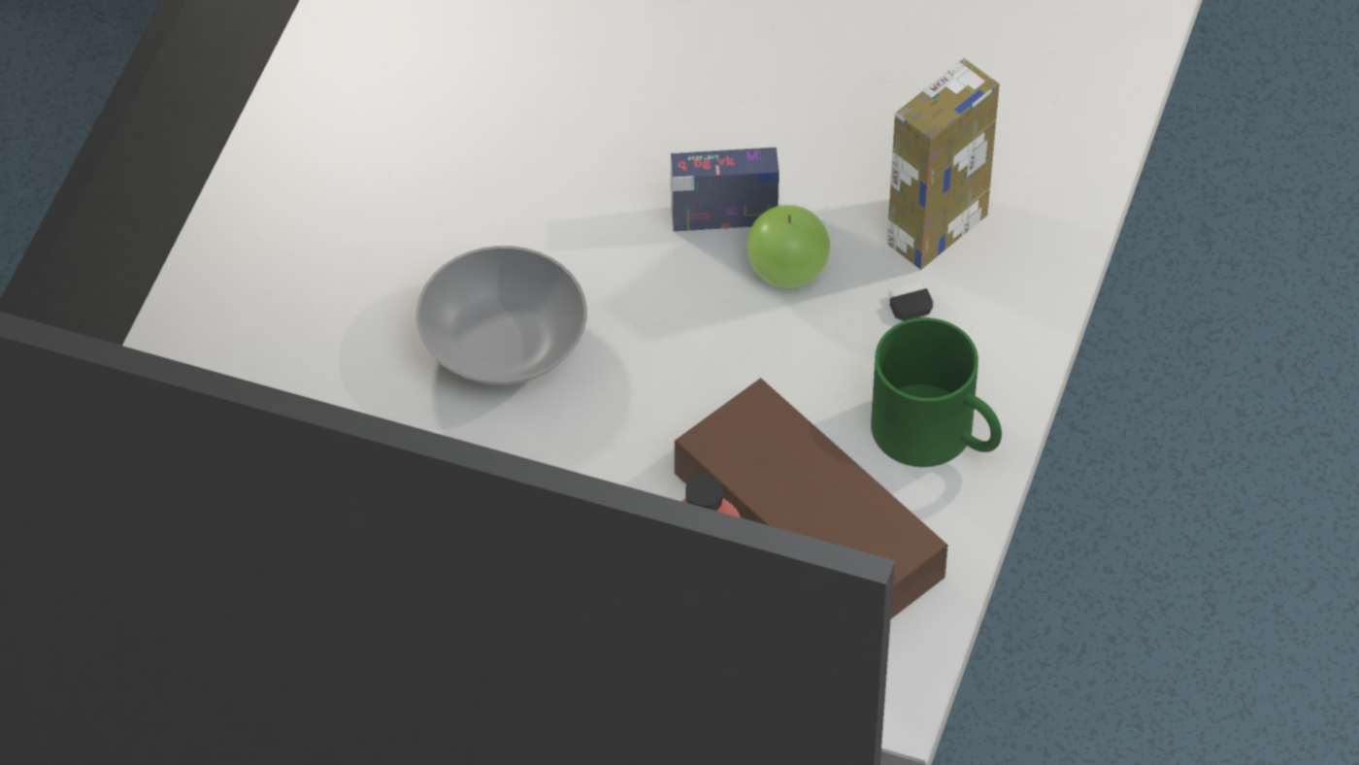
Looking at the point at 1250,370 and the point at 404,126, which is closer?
the point at 404,126

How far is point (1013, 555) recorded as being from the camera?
4660 millimetres

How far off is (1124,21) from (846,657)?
112.8 cm

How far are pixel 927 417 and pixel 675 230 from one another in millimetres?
334

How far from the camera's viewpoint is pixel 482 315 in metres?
3.79

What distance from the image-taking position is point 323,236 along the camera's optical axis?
3.84 m

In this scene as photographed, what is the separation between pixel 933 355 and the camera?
371.0 cm

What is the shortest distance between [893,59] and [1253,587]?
938 mm

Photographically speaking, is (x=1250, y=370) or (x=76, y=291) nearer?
(x=76, y=291)

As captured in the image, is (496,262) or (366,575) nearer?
(366,575)

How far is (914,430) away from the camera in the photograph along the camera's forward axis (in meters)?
3.66

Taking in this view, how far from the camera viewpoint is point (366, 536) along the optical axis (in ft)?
10.21

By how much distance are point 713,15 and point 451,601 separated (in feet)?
3.28

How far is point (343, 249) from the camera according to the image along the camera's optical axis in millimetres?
3836

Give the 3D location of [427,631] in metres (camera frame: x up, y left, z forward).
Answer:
(-0.181, 0.183, 3.189)

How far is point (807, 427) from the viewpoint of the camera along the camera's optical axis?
3662mm

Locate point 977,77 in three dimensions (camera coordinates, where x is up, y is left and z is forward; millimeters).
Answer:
(258, -252, 3716)
